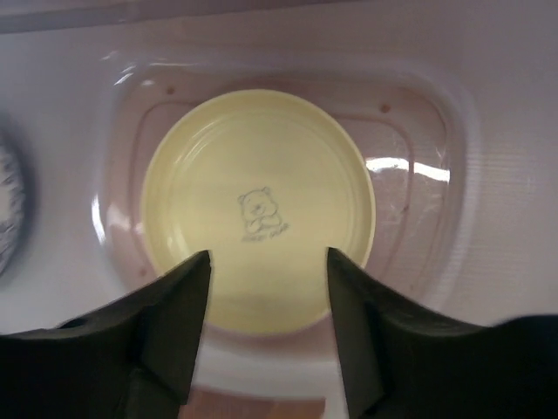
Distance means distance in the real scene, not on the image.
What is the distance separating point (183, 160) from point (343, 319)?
0.232 meters

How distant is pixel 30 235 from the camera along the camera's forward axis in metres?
0.380

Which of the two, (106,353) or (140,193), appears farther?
(140,193)

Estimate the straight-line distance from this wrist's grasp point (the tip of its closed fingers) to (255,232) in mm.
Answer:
155

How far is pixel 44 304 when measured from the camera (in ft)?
1.225

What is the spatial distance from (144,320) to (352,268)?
6.8 cm

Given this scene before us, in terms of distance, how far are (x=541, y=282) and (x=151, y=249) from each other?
322 mm

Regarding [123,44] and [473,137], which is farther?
[123,44]

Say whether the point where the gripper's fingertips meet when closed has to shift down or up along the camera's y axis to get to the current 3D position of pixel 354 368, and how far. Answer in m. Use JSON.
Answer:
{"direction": "down", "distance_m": 0.025}

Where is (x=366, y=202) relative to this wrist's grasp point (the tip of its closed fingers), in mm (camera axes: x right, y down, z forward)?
(72, -27, 119)

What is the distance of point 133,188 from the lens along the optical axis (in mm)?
354

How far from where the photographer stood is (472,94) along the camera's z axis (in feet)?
0.937

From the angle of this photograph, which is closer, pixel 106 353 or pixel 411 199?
pixel 106 353

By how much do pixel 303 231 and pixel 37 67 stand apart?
36.5 centimetres

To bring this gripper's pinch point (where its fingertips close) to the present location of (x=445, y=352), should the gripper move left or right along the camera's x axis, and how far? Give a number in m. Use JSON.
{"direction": "right", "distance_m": 0.027}

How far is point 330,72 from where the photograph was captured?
30.9 cm

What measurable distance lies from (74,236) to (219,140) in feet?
0.668

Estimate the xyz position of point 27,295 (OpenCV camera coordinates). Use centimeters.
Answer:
(-28.2, 9.3, 37.9)

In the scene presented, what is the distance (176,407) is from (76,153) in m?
0.355

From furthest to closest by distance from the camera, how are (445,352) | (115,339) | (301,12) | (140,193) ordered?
(140,193), (301,12), (115,339), (445,352)

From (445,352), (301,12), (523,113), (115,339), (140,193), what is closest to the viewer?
(445,352)

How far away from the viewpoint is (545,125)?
27.2 cm

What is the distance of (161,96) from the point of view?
35.0cm

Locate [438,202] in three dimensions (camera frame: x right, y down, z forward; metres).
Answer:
(0.131, -0.008, 0.286)

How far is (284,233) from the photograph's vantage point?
0.976ft

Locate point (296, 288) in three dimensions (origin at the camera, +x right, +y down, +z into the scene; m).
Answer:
(0.013, 0.064, 0.290)

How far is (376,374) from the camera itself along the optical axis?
7.4cm
